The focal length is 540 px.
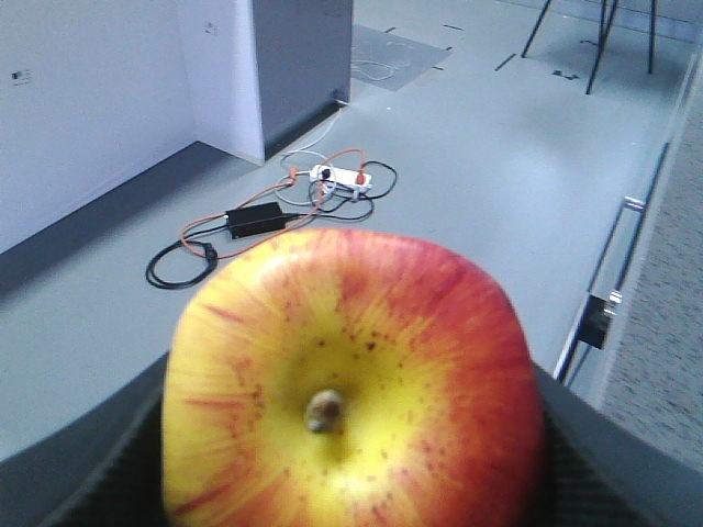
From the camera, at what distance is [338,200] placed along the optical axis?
6.279 feet

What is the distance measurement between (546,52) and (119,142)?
2.361 meters

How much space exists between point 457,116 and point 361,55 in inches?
30.26

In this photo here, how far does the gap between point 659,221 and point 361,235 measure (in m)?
0.443

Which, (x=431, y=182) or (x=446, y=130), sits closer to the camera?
(x=431, y=182)

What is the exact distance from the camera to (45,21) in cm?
147.5

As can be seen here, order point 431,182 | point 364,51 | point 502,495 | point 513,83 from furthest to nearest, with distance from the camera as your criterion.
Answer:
1. point 364,51
2. point 513,83
3. point 431,182
4. point 502,495

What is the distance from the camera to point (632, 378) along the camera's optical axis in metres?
0.334

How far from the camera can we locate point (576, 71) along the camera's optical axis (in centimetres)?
288.7

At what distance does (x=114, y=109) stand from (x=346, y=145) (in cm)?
86.3

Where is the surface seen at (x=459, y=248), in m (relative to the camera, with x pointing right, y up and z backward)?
(0.358, -0.004, -1.767)

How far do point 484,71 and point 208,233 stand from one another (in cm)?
181.0

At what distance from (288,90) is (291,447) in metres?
2.051

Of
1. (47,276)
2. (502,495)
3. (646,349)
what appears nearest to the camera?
(502,495)

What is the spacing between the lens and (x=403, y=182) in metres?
2.024

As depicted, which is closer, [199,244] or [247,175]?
[199,244]

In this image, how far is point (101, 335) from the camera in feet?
4.627

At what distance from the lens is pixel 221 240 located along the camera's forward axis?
1710mm

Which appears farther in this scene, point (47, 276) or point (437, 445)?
point (47, 276)

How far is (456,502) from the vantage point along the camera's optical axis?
0.260ft

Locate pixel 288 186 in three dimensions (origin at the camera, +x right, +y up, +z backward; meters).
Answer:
(-0.222, 0.222, -1.956)

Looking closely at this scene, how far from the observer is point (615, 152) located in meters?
2.272

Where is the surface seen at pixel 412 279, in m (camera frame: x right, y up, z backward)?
(0.011, -0.005, -0.092)
